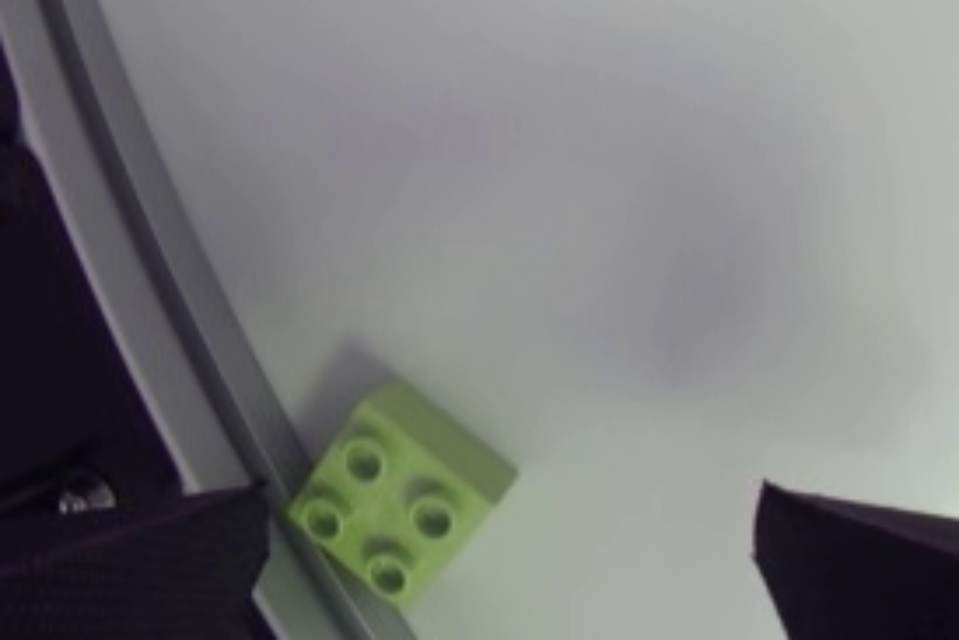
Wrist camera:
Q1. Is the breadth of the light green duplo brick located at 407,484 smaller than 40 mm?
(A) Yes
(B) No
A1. (A)

